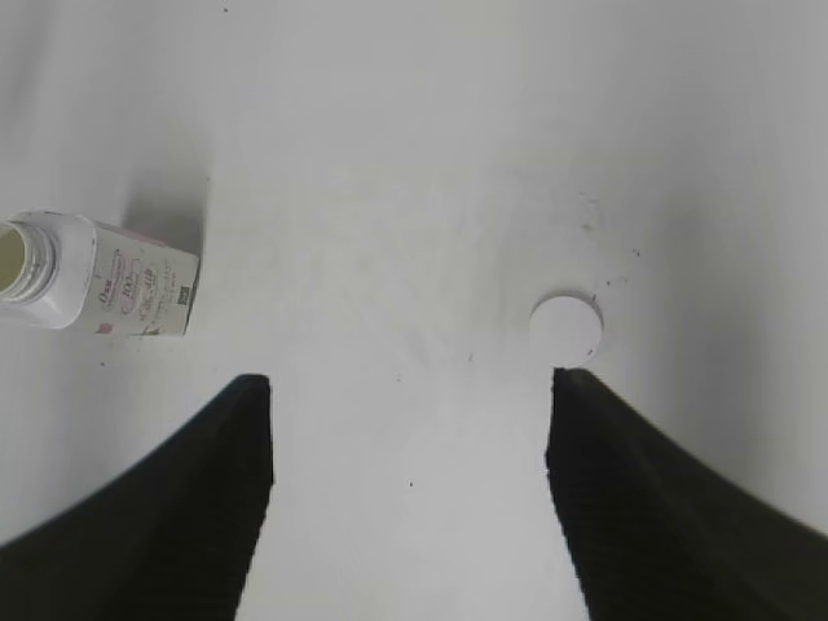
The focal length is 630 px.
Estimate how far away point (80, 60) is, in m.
0.44
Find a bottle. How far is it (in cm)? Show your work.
Position in the image: (79, 272)
Edges: (90, 332), (101, 224)
Span in pixels = √((101 − 90)² + (332 − 224)²) = 109 px
Actual span ≈ 5.5 cm
Distance from the camera = focal length × actual span ÷ span in pixels = 630 × 5.5 ÷ 109 = 31.8 cm
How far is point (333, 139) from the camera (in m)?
0.39
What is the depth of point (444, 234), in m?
0.36
